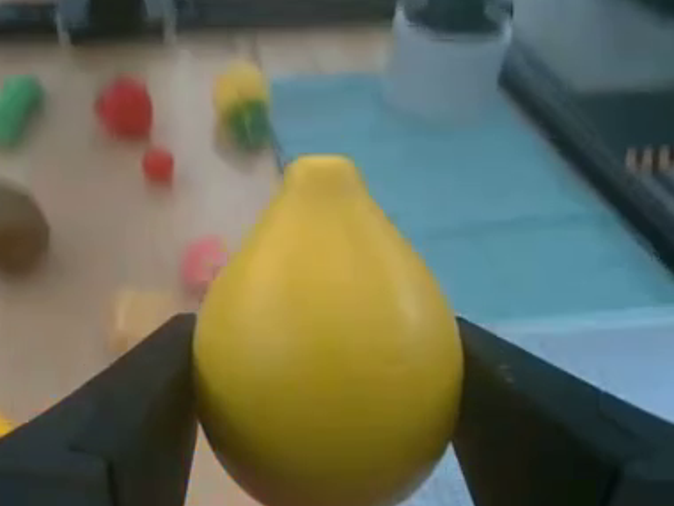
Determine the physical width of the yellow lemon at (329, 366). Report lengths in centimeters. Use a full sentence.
Measured across, the yellow lemon at (329, 366) comes to 4.3 cm.
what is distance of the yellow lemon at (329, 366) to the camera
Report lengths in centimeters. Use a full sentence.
The camera is separated from the yellow lemon at (329, 366) by 8.1 cm.
